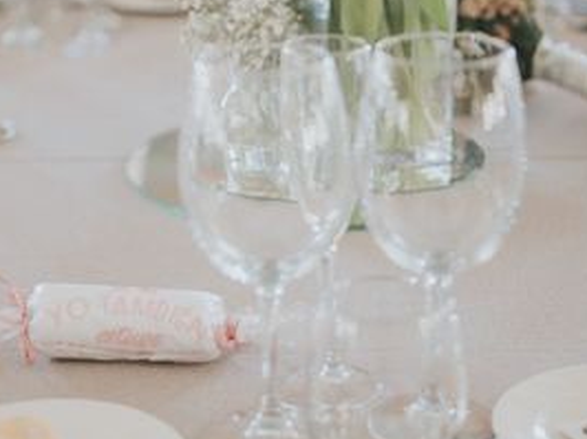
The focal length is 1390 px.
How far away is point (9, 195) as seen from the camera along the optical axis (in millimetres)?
1564

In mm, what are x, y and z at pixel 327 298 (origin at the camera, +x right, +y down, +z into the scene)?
(29, 67, 1174)

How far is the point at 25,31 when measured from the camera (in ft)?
7.43

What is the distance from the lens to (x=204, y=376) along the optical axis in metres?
1.14

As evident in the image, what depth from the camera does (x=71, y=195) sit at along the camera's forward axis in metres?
1.57

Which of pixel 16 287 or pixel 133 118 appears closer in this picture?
pixel 16 287

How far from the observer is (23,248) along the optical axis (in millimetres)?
1413

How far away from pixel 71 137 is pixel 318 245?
85 centimetres

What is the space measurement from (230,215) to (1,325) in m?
0.33

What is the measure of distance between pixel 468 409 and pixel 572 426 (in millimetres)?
87

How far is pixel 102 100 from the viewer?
6.32 ft

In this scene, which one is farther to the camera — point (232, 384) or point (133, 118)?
point (133, 118)

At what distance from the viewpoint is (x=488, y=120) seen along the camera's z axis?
38.8 inches

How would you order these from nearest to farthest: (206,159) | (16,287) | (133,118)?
(206,159) → (16,287) → (133,118)

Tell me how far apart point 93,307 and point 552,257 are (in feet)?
1.61

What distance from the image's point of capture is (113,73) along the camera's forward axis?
6.75 feet

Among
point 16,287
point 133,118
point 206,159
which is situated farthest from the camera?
point 133,118

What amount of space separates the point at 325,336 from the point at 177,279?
241 mm

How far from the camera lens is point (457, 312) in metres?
1.26

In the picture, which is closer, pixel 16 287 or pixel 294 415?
pixel 294 415

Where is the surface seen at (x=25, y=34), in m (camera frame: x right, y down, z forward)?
(-0.44, -0.30, 2.26)

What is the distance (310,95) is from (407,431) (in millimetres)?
261

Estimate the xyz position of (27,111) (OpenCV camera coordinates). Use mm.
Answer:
(-363, -148, 1881)
